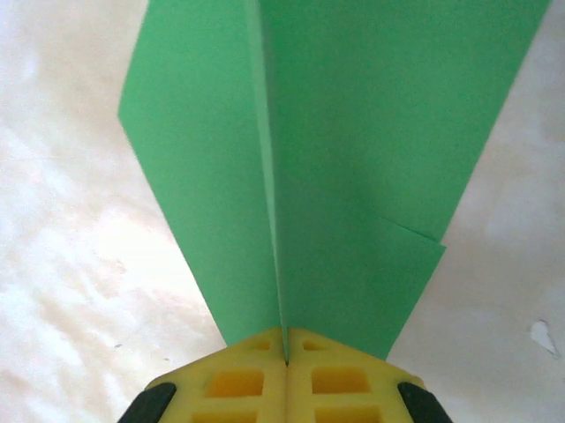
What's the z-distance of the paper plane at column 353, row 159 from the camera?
Approximately 9.4 cm.
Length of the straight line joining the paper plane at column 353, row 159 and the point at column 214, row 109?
Approximately 4.1 cm.
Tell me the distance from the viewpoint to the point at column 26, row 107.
Approximately 10.3 cm.
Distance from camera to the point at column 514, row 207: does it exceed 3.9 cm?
Yes.
